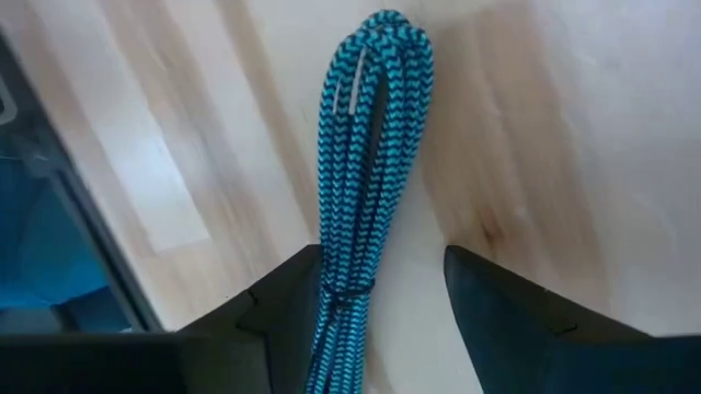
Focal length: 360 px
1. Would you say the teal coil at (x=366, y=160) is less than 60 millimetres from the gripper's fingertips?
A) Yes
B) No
A
